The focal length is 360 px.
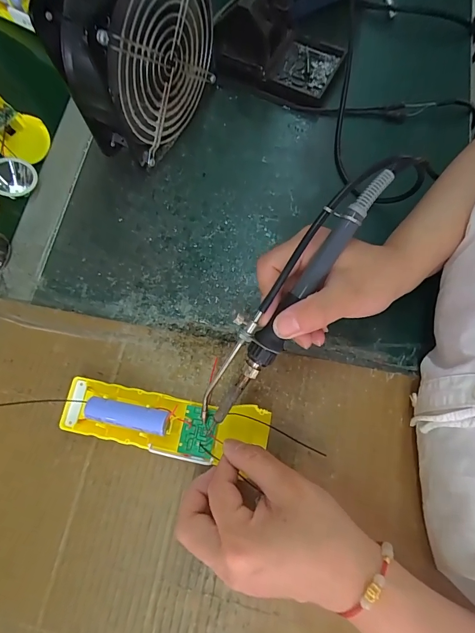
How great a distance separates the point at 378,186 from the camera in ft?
0.748

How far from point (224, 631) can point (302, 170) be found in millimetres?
391

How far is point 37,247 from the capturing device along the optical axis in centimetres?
33.2

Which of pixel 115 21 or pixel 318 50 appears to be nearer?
pixel 115 21

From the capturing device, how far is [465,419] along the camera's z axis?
0.693 feet

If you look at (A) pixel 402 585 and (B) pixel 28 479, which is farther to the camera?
(B) pixel 28 479

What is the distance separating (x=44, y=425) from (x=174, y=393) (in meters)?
0.105

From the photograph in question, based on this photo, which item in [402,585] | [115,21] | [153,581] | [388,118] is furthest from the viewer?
[388,118]

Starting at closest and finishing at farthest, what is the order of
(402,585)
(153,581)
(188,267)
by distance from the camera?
(402,585) < (153,581) < (188,267)

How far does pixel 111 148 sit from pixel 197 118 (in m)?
0.090

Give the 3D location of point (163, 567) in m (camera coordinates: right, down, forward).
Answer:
(-0.054, 0.184, 0.262)

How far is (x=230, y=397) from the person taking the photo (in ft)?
0.834

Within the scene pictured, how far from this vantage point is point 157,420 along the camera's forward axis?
26.4 centimetres

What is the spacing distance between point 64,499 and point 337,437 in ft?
0.716

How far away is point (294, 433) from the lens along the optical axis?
0.289m

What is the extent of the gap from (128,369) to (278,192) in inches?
8.69

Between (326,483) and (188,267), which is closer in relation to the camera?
(326,483)

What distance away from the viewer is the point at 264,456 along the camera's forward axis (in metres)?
0.233

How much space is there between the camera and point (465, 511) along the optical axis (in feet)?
0.696

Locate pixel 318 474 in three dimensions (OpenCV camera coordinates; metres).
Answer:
(0.063, 0.123, 0.279)

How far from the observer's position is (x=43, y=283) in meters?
0.325

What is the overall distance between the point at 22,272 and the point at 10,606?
25.8 cm

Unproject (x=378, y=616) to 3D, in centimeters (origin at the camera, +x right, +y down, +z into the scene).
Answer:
(7.4, 15.6, 18.7)
